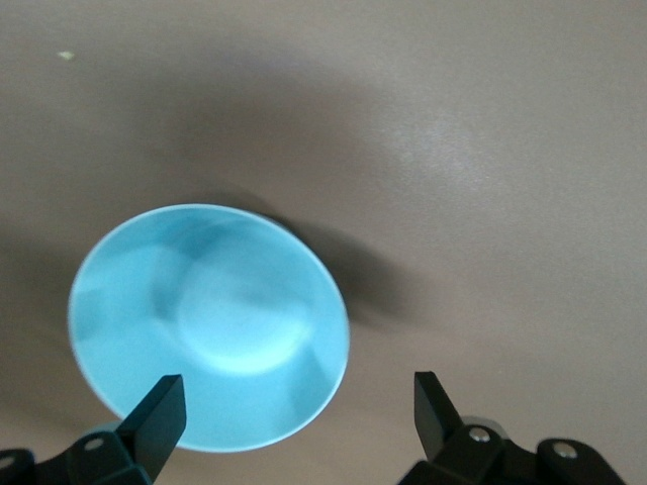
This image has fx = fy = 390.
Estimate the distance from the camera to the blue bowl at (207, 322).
8.5 inches
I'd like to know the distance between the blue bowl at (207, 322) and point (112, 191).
3.3 inches
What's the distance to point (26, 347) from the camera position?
8.8 inches
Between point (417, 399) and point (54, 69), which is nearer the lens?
point (417, 399)
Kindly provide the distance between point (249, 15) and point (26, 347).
8.6 inches
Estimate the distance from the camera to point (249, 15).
7.0 inches
